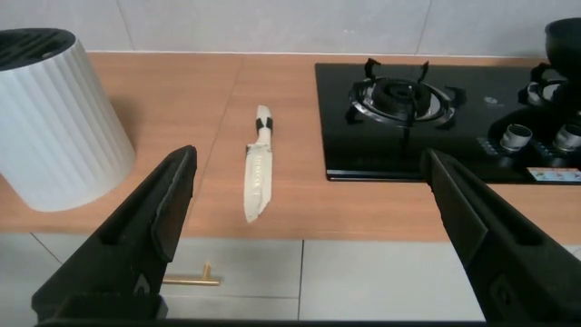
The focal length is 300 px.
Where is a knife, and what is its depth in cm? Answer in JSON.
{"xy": [259, 150], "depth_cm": 50.5}
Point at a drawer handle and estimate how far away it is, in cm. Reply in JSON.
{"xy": [204, 281], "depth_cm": 51.0}
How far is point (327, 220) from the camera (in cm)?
42.9
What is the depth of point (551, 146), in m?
0.534
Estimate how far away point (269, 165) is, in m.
0.479
